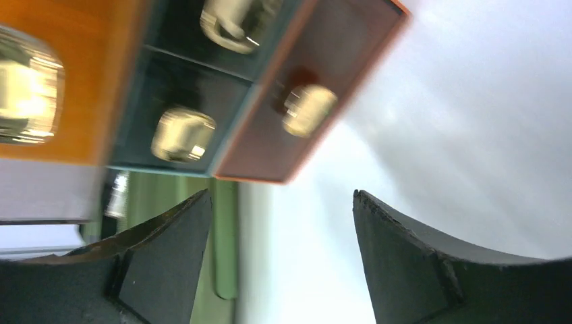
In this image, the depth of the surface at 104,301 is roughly 6.1 centimetres.
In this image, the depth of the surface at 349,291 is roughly 20.4 centimetres.
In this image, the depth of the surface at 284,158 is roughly 23.8 centimetres.
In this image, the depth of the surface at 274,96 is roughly 19.7 centimetres.
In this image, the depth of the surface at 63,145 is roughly 15.8 centimetres.
